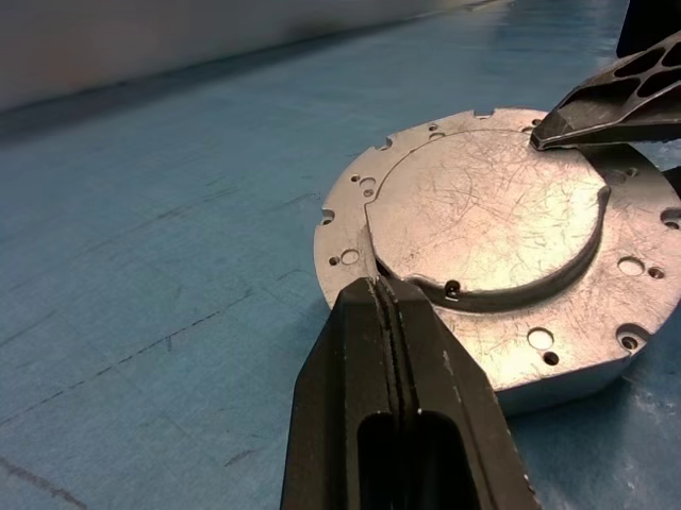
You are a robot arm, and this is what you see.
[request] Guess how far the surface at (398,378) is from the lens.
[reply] 6.7 centimeters
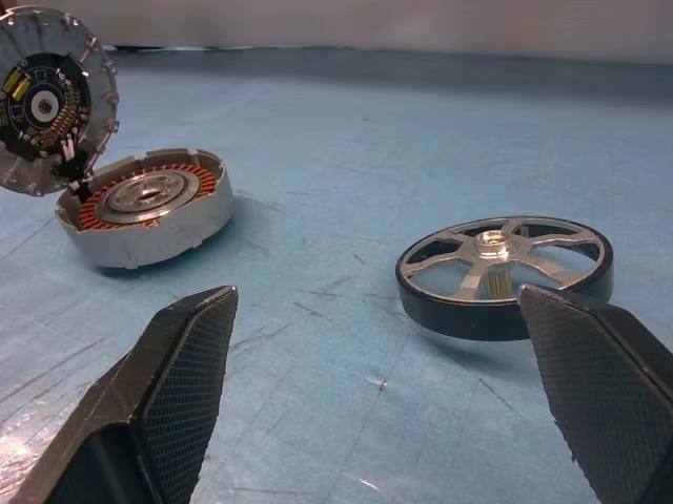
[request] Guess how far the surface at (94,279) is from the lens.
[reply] 24.1 centimeters
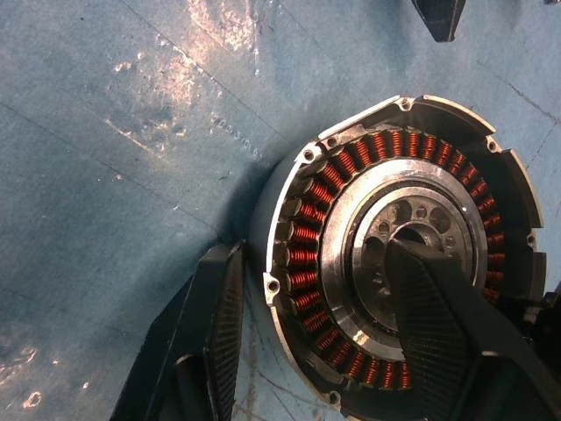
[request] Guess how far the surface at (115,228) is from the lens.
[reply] 9.7 centimeters
